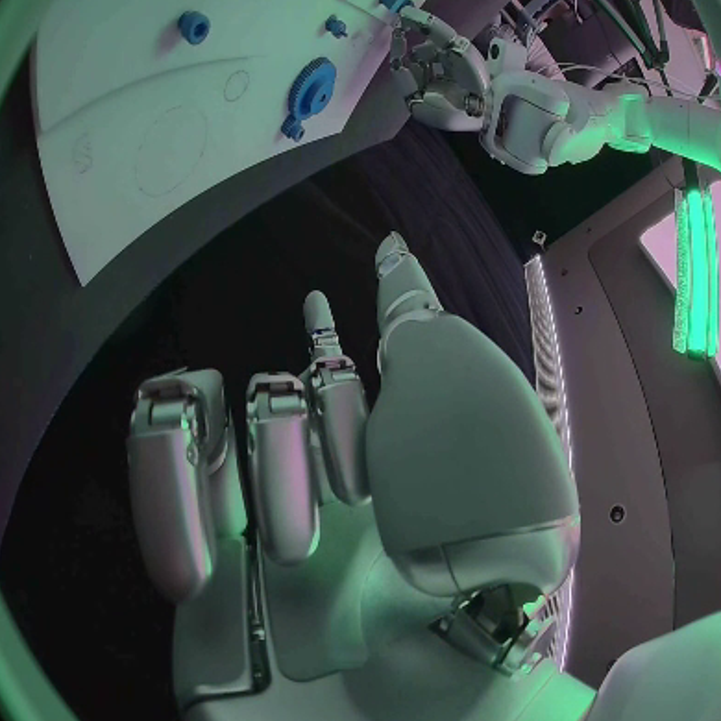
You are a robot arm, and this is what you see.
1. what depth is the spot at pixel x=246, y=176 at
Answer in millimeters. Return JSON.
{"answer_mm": 256}
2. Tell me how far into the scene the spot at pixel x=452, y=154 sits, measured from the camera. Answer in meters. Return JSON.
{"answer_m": 1.944}
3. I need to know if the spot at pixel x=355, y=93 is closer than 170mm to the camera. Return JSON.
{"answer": false}
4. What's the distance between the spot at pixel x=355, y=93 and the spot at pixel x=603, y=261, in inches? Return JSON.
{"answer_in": 89.8}
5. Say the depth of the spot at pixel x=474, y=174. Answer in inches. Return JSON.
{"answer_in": 76.5}
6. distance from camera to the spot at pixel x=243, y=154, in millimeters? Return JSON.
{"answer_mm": 204}
